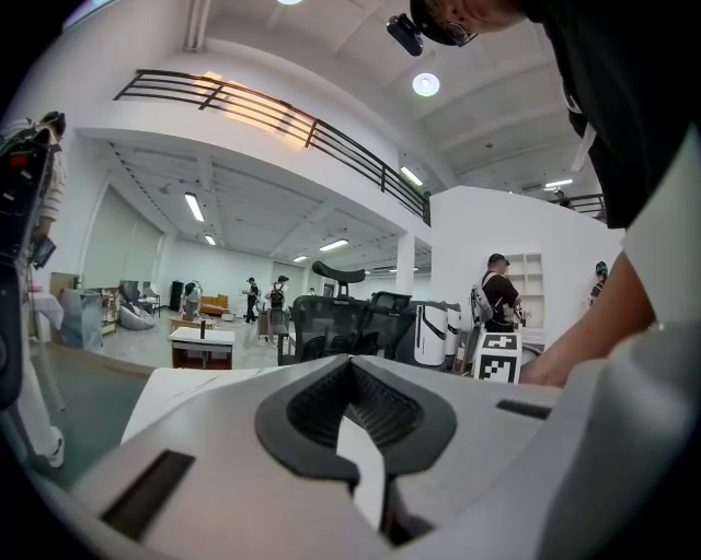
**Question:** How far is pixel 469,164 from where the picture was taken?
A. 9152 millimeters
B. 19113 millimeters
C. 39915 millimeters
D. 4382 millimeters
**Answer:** D. 4382 millimeters

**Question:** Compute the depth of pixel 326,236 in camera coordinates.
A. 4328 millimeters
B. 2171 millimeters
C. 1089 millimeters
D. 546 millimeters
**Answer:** A. 4328 millimeters

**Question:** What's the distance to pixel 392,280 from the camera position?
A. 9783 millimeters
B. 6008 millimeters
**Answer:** B. 6008 millimeters

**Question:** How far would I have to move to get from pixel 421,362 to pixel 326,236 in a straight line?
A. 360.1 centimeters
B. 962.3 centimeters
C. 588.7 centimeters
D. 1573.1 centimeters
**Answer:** A. 360.1 centimeters

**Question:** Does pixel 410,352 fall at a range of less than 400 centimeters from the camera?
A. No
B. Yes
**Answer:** B. Yes

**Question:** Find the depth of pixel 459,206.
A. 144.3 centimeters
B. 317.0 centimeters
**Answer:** B. 317.0 centimeters

